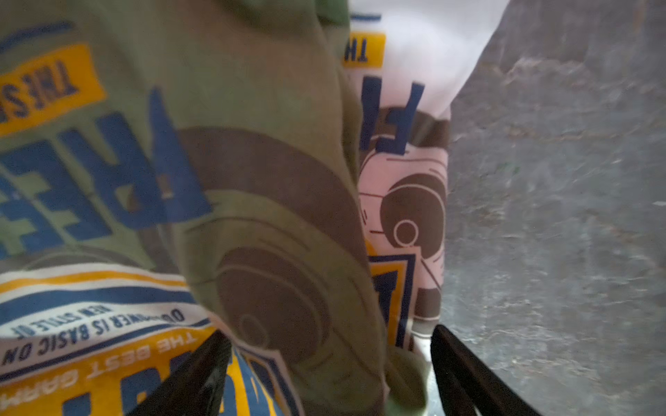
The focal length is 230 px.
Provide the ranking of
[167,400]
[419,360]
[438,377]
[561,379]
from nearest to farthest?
[167,400], [438,377], [419,360], [561,379]

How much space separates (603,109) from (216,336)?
20.2 centimetres

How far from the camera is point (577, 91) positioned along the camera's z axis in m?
0.115

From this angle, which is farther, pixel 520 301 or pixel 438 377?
pixel 520 301

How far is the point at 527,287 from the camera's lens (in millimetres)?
126

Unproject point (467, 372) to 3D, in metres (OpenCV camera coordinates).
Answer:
(0.041, 0.047, 0.070)

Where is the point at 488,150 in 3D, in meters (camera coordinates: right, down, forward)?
(0.081, -0.027, 0.119)

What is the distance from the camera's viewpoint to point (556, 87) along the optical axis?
0.377ft

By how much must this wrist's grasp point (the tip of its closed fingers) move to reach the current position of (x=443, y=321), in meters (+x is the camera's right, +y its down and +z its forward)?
(0.063, 0.009, 0.035)

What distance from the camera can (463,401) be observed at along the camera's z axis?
7.7cm

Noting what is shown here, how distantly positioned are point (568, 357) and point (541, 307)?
33 millimetres

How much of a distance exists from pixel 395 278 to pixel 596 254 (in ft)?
0.371

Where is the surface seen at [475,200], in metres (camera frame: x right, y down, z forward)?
(0.076, -0.003, 0.122)

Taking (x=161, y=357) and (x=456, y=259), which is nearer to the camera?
(x=161, y=357)

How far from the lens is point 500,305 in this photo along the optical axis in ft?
0.419

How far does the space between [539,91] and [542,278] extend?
9.1 cm

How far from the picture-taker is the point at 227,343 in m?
0.093

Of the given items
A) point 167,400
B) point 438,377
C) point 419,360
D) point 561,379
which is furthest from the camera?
point 561,379

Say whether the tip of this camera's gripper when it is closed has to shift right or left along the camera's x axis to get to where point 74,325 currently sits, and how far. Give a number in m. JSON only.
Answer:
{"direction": "left", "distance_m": 0.110}

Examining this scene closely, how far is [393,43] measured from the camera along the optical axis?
0.096 metres

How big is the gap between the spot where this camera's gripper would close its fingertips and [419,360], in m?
0.048

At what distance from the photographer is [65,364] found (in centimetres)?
10.0

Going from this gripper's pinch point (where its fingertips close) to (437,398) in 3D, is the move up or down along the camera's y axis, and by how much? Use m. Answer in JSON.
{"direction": "down", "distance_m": 0.049}

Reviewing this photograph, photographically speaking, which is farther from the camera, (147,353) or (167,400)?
(147,353)

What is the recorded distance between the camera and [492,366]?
0.432ft

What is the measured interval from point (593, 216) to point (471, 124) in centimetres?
7.9
